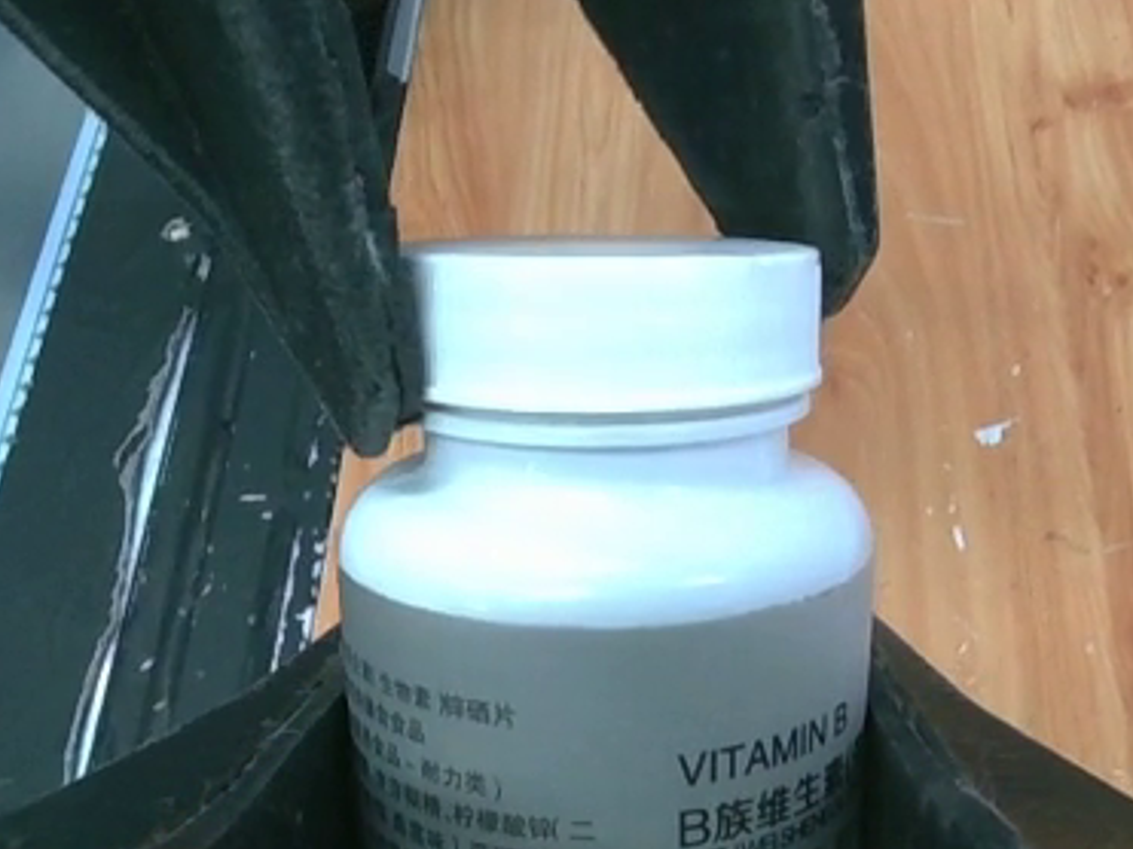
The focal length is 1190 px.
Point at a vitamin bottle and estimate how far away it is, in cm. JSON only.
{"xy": [606, 761], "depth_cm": 9.2}
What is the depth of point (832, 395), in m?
0.422
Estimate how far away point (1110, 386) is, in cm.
42.2
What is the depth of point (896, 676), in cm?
11.6
